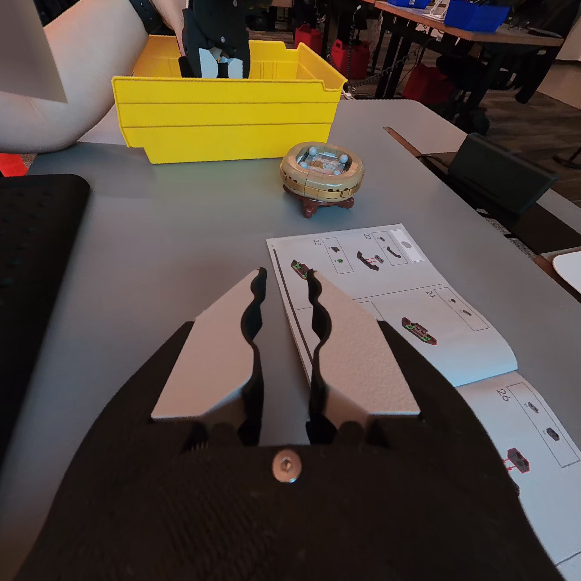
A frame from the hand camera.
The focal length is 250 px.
| measured distance the booklet seen at (396, 303) to the round gold model seen at (322, 177) | 15.4 centimetres |
| closest between the round gold model seen at (322, 177) and the bin seen at (225, 119) | the round gold model |
| distant one of the spot at pixel (83, 54), the grey table seen at (161, 251) | the spot at pixel (83, 54) |
| true distance the grey table seen at (161, 251) to the bin seen at (225, 119) | 20.5 centimetres |
| point-to-point distance the spot at pixel (211, 248)–the spot at pixel (401, 156) | 37.7 centimetres |
| lens-to-booklet seen at (396, 303) distance | 24.2 centimetres |
| Euclidean the spot at pixel (51, 201)–the spot at pixel (305, 175) | 27.2 centimetres |
